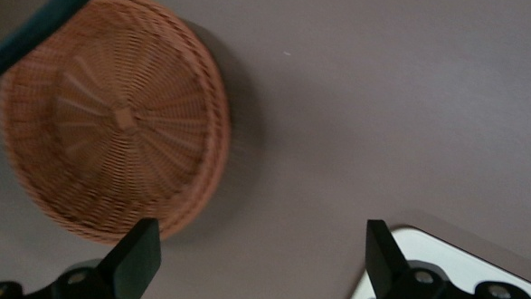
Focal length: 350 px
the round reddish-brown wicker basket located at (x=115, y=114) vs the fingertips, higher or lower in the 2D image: Higher.
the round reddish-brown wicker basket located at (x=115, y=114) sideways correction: 20.9 cm to the left.
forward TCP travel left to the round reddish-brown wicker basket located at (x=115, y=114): 28.2 cm.
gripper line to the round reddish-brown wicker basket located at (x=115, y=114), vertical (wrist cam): 0.1 cm up.
